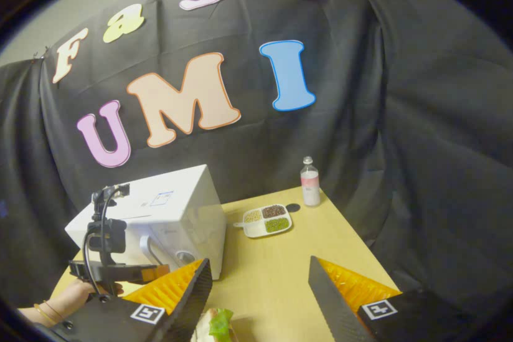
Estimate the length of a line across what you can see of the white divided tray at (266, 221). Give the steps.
Real size ≈ 16.9 cm
Opposite edges: (241, 227), (290, 215)
Apparent size = sqrt((290 - 241)^2 + (227 - 215)^2) = 50 px
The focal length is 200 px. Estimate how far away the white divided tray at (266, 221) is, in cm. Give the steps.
Depth = focal length * real size / apparent size = 200 * 16.9 / 50 = 67.6 cm
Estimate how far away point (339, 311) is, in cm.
7.7
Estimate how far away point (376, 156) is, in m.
0.779
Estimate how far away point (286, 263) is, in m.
0.478
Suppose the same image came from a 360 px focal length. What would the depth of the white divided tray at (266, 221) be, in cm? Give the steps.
Depth = focal length * real size / apparent size = 360 * 16.9 / 50 = 121.7 cm
